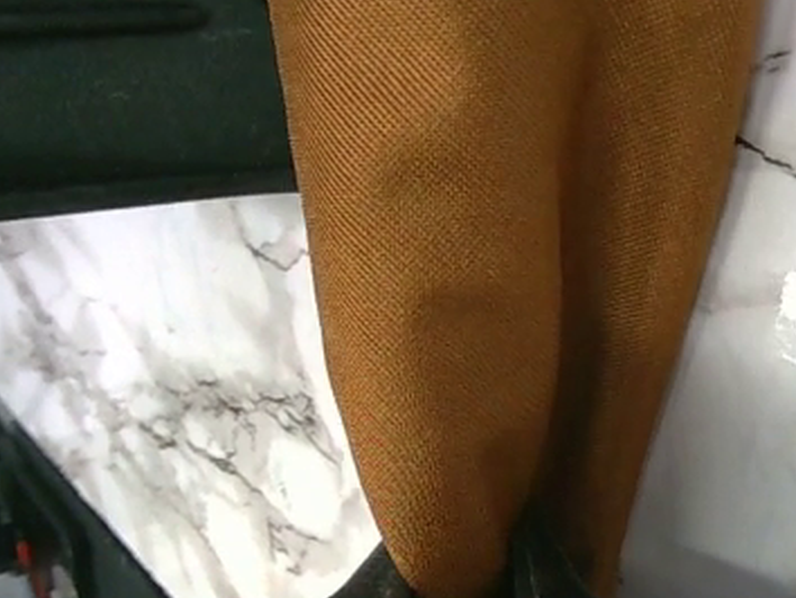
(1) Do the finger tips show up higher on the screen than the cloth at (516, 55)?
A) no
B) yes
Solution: A
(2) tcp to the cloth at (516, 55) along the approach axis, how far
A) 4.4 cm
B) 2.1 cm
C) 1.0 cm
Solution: C
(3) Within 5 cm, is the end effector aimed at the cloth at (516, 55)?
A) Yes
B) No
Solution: B
